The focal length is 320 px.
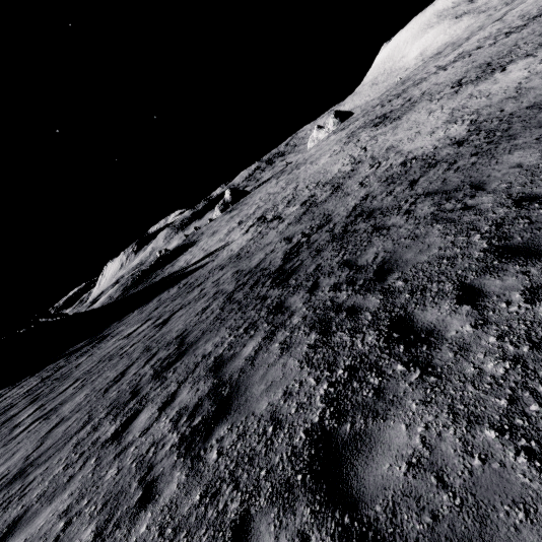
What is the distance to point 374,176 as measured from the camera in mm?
19054

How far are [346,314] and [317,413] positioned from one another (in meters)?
2.33

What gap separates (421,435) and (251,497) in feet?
6.13

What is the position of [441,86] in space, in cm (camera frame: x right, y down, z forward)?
(1832, -1987, 3371)

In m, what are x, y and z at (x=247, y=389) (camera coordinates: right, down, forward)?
(-0.39, 1.97, 5.55)

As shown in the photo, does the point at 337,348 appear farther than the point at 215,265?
No

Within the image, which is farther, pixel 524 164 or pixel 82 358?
pixel 82 358

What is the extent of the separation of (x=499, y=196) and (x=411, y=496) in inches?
273

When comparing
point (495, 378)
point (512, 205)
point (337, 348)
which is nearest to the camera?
point (495, 378)

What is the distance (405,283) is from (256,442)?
366 cm

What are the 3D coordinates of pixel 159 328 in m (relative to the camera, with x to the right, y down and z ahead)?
(-4.70, 2.40, 14.02)

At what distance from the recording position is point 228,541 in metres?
3.19

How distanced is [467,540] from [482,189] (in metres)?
8.09

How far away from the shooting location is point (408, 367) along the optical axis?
3.92 metres

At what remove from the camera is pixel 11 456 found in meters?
9.07

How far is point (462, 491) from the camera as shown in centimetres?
246

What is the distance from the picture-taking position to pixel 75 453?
6.99m

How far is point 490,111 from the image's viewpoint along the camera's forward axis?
15.5 m

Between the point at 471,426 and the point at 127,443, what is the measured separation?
18.9ft

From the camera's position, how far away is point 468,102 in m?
20.1

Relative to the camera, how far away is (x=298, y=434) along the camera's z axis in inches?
155

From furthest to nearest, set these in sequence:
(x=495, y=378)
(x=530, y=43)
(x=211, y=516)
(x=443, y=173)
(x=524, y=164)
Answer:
1. (x=530, y=43)
2. (x=443, y=173)
3. (x=524, y=164)
4. (x=211, y=516)
5. (x=495, y=378)

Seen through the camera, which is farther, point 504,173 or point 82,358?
point 82,358
